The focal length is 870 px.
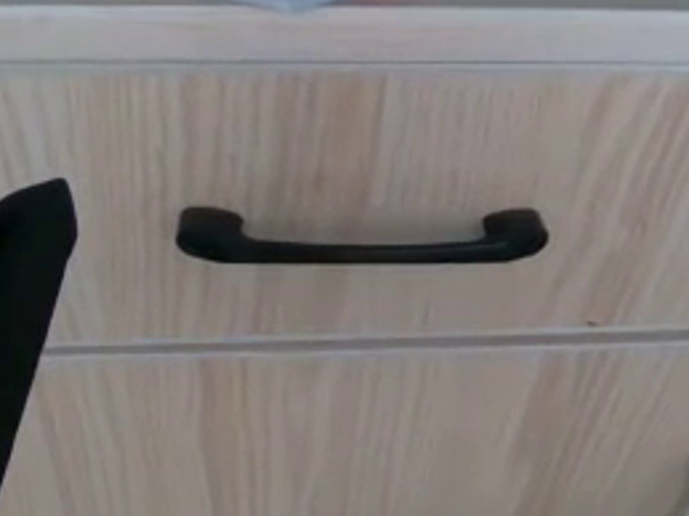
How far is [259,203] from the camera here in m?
0.29

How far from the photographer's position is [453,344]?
1.114 ft

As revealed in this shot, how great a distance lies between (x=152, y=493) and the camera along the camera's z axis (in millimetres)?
399

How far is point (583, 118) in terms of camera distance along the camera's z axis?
0.890ft

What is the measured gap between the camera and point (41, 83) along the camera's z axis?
0.25 m

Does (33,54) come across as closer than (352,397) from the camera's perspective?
Yes

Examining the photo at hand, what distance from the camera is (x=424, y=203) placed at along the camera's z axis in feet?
0.95

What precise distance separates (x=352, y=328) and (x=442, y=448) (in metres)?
0.09

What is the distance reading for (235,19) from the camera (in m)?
0.24

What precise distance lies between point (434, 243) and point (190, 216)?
8.5 cm

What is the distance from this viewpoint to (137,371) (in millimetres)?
339

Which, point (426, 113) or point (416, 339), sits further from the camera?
point (416, 339)

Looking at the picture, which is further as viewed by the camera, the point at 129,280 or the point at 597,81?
the point at 129,280

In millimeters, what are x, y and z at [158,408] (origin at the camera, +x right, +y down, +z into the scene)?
(-77, 62, 356)

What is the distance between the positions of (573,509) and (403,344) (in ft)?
0.53

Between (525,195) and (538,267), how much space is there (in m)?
0.04

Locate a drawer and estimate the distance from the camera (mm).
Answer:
(355,171), 279 mm

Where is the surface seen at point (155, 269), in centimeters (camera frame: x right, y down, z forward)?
(-6.7, 0.4, 30.3)
